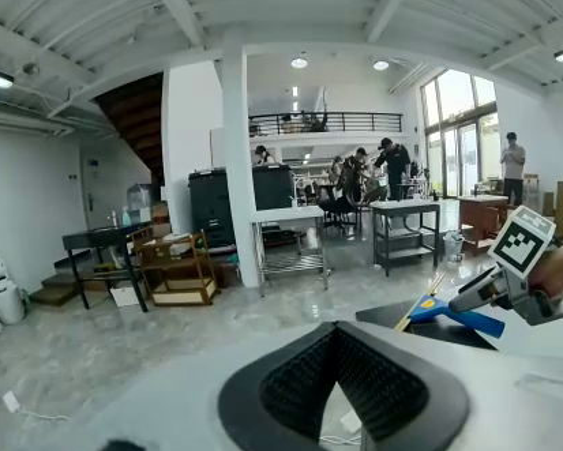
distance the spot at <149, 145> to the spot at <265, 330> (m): 3.80
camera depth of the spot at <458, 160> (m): 4.20
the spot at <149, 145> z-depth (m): 3.53
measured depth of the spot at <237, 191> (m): 2.19
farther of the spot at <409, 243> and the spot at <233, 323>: spot at <409, 243>
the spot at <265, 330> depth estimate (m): 1.56
